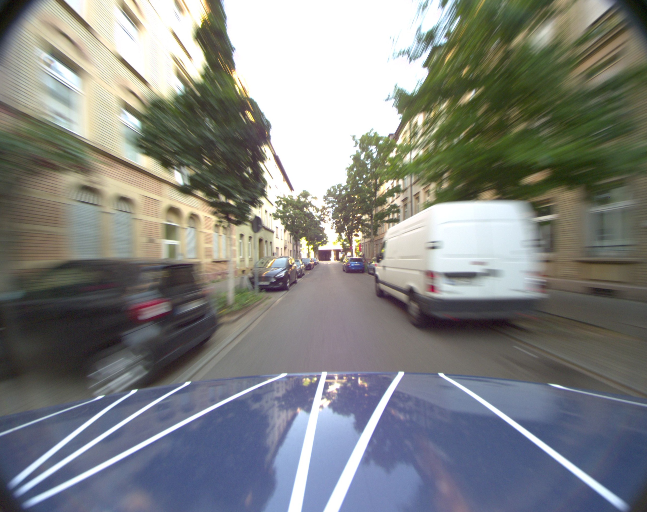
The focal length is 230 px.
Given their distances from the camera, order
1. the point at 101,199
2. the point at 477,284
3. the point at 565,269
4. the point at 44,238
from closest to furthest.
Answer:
the point at 477,284 → the point at 44,238 → the point at 101,199 → the point at 565,269

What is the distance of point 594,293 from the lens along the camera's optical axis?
6996 millimetres

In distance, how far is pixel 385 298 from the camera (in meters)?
7.31

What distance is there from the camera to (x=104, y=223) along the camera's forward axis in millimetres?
6844

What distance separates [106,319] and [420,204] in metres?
21.5

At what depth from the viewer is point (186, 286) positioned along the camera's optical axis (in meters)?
3.41

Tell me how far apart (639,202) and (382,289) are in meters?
7.01

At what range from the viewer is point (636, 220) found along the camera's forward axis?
6.06 meters

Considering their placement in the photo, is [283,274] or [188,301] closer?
[188,301]

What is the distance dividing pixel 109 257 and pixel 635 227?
48.9 ft

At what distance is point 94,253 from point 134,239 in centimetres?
136

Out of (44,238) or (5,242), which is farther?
(44,238)

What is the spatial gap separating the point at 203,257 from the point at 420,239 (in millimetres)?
11373

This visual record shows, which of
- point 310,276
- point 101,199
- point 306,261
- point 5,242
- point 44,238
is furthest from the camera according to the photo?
point 306,261

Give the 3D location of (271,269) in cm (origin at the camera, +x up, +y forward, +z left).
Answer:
(-54, 1079, 254)

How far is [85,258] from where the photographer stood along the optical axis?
21.1 feet

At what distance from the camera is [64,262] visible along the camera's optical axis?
575 cm

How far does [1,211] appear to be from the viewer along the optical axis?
443cm

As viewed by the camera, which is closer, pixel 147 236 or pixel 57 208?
pixel 57 208

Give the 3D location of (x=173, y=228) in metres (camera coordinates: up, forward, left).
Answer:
(1.37, 10.52, 7.02)

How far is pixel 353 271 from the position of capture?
2061 centimetres

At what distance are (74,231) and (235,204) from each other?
4296 mm

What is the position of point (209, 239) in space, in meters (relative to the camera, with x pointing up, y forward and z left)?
(1.09, 12.87, 6.52)
